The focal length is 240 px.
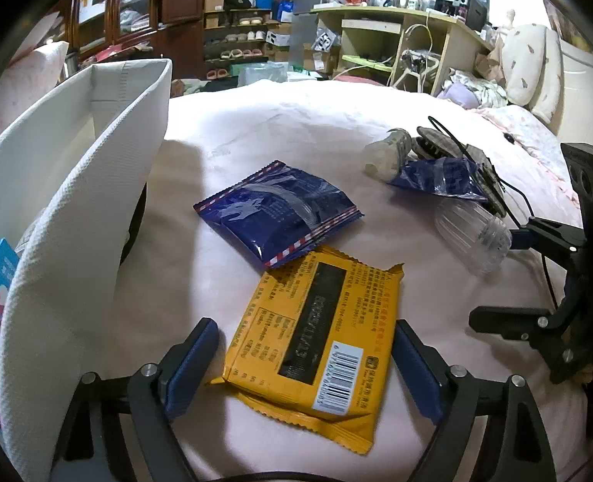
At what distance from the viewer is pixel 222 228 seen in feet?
0.514

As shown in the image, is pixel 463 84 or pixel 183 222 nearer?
pixel 183 222

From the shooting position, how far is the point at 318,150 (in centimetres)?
22.8

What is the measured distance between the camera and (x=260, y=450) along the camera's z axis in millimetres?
77

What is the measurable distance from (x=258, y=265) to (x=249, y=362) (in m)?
0.062

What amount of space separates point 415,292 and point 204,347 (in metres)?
0.122

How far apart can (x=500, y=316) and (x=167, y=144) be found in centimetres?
33.9

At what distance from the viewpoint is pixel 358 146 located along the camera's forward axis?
9.46 inches

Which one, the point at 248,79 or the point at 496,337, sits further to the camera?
the point at 248,79

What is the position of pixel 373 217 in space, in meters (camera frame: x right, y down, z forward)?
(0.056, -0.018, 0.170)

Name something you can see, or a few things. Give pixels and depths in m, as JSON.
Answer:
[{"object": "yellow packet", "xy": [313, 341], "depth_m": 0.099}]

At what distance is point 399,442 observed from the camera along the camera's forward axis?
0.078m

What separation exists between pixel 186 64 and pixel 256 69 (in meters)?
1.506

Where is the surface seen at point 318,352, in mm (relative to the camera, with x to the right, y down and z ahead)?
(9, 49, 96)

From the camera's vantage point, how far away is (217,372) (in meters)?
0.100

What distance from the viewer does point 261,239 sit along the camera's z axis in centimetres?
13.1

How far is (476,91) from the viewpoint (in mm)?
713

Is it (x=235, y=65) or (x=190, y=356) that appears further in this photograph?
(x=235, y=65)
